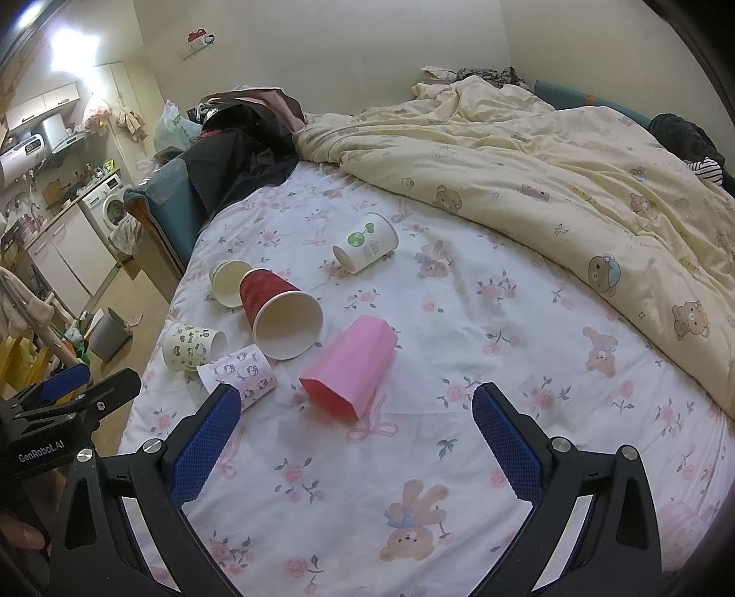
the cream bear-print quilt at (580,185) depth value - 36.8cm.
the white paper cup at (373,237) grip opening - 5.8cm.
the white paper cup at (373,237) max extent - 9.5cm.
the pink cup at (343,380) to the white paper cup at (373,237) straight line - 23.0cm.
